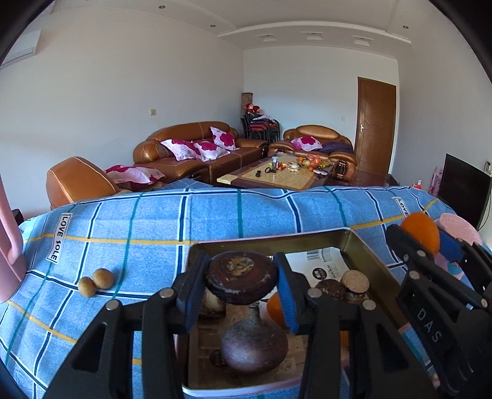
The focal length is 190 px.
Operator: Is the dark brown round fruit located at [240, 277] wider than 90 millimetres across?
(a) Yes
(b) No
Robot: (b) No
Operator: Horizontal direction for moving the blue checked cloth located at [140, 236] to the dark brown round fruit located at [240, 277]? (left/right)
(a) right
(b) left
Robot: (a) right
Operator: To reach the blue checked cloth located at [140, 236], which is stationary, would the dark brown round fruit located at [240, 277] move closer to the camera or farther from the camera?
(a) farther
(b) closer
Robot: (a) farther
